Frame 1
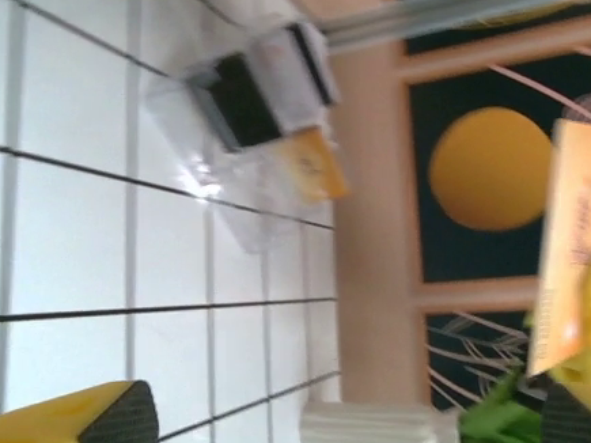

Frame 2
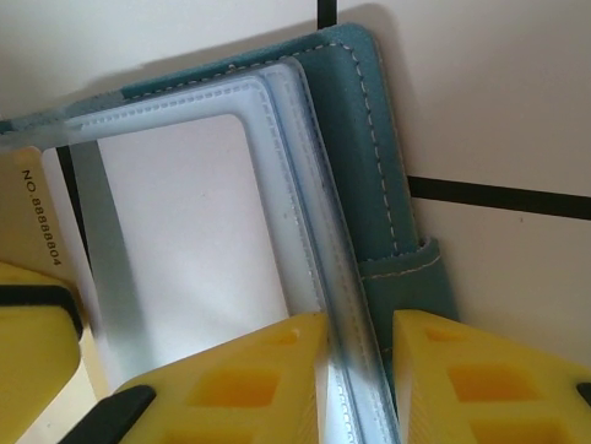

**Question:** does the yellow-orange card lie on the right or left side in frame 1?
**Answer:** Right.

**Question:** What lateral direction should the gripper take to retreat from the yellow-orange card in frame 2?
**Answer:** Right.

